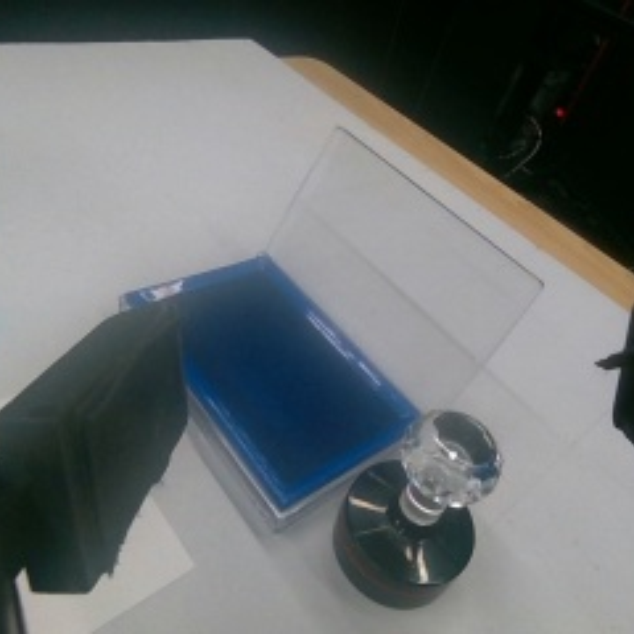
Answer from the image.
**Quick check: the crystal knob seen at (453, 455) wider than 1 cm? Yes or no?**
yes

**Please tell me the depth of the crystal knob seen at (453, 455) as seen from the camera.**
185 mm

